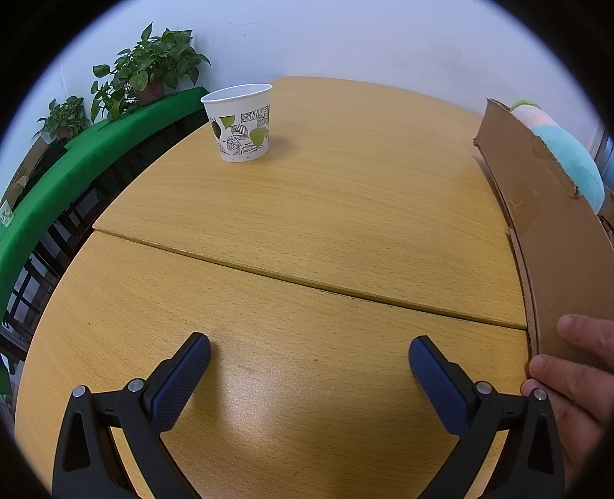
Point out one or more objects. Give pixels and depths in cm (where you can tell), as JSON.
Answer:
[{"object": "cardboard box", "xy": [544, 214]}, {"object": "green ledge", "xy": [77, 161]}, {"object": "plush toy", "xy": [567, 153]}, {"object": "wooden table", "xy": [307, 214], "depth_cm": 17.2}]

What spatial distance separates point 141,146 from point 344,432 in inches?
38.72

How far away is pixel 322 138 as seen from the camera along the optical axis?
25.3 centimetres

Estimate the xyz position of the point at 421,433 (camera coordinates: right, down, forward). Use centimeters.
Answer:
(5.6, 8.4, 8.6)

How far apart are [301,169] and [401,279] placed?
136 millimetres

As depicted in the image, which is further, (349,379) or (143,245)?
(143,245)

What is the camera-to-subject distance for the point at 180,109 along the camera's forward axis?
605 mm

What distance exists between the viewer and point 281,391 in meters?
0.10

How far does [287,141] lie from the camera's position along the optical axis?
0.810 ft

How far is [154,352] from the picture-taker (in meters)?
0.11

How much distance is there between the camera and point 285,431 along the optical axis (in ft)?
0.30

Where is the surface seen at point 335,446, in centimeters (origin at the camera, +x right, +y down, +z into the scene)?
(1.3, 8.4, 8.6)

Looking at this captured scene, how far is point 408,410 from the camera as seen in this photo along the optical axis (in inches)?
3.71

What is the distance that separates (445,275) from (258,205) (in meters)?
0.15

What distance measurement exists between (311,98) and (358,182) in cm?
32.0

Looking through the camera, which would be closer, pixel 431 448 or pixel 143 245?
pixel 431 448

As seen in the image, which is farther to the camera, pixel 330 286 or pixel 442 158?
pixel 442 158

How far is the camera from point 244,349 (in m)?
0.12
